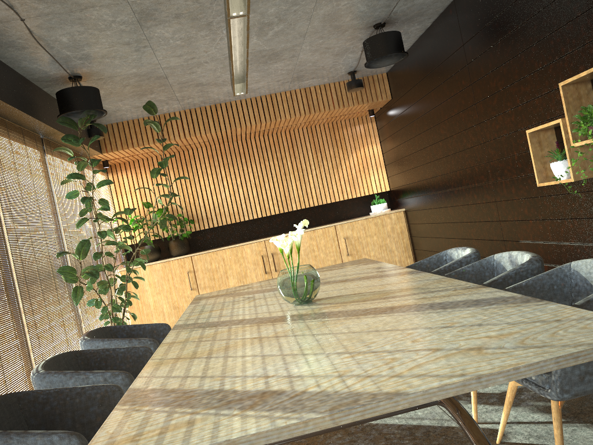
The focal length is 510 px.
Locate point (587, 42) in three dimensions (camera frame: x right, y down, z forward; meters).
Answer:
(2.16, -1.34, 3.81)

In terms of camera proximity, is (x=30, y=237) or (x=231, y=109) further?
(x=231, y=109)

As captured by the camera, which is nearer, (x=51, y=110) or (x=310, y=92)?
(x=51, y=110)

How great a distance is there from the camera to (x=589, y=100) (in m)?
3.86

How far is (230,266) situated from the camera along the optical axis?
853 cm

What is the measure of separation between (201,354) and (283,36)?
418 cm

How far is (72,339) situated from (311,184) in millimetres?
4930

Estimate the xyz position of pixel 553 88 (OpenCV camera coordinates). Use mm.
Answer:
(2155, -1118, 4300)

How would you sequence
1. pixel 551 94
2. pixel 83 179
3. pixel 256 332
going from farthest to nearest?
pixel 83 179 > pixel 551 94 > pixel 256 332

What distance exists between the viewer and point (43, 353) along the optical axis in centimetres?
493

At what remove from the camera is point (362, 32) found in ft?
20.0

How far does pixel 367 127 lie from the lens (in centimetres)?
942

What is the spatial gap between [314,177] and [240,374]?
292 inches

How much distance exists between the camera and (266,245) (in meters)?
8.59

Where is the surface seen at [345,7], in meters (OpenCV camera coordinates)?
(0.50, -2.19, 5.25)

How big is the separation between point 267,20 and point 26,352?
3867 mm

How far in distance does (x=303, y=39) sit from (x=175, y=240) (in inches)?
165

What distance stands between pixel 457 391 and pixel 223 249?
285 inches

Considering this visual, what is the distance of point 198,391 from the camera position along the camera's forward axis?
1.93m

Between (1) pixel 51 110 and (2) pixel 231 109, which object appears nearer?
(1) pixel 51 110

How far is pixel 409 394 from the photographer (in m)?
1.48

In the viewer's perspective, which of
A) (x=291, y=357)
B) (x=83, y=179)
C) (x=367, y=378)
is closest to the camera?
(x=367, y=378)

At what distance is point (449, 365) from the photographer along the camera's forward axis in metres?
1.64
